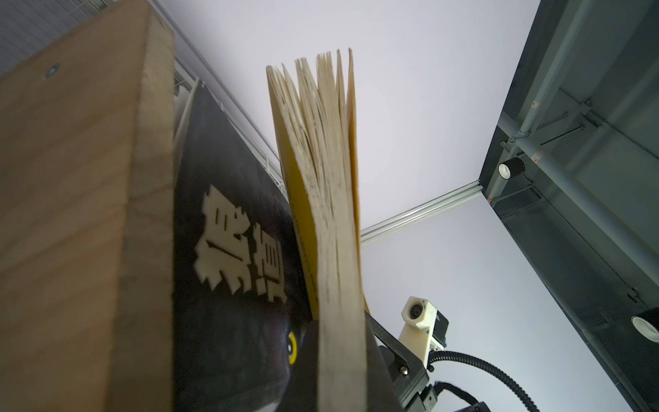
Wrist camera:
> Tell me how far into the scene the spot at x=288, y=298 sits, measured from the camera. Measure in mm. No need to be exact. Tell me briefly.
Roughly 175 millimeters from the viewpoint.
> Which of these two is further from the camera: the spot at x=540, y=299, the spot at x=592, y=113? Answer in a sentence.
The farther one is the spot at x=592, y=113.
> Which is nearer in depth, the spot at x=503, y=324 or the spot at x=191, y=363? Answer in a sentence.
The spot at x=191, y=363 is nearer the lens.
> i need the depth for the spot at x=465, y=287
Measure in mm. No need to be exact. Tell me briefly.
Depth: 707 millimeters.
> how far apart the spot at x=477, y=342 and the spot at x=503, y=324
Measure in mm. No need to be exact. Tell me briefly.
Best guess: 86 millimeters.
